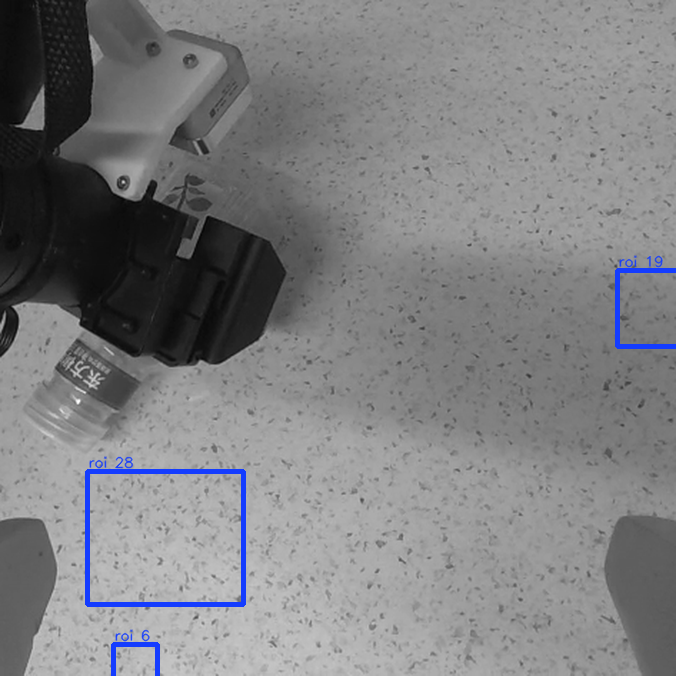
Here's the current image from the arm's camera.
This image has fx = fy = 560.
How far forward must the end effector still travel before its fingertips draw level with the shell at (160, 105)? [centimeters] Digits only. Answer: 16.1
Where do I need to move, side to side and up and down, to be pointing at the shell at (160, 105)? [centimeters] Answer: left 6.3, then up 5.8
